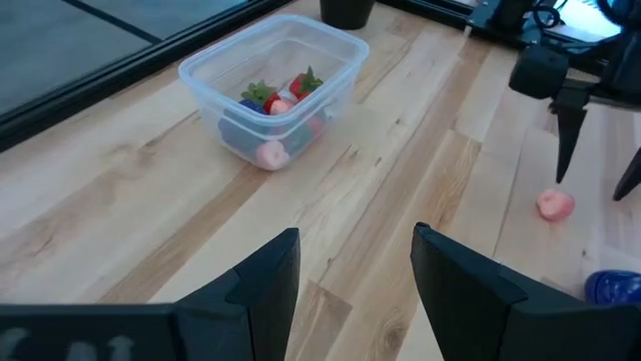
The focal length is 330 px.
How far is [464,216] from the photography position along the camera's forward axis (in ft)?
1.042

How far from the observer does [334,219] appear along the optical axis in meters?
0.300

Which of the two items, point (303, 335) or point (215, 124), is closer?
point (303, 335)

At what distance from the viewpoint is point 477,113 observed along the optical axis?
16.91 inches

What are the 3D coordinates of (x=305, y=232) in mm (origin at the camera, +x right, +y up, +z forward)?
(-16, -42, 287)

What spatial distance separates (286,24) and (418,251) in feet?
1.131

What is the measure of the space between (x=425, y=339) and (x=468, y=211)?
0.455 feet

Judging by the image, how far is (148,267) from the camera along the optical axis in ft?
0.827

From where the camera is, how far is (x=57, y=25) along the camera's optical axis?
2071mm

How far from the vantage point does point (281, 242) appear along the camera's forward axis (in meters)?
0.093

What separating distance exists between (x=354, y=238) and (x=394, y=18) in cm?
47.2

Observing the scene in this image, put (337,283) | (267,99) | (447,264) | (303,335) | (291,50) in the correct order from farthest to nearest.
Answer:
(291,50) > (267,99) > (337,283) > (303,335) > (447,264)

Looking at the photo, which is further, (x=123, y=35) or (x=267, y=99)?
(x=123, y=35)

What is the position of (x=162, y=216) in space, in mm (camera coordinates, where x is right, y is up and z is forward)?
(-141, -28, 282)

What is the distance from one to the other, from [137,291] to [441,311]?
23.5cm

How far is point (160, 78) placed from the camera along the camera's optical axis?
1.332 feet

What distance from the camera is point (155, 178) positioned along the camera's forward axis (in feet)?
1.007
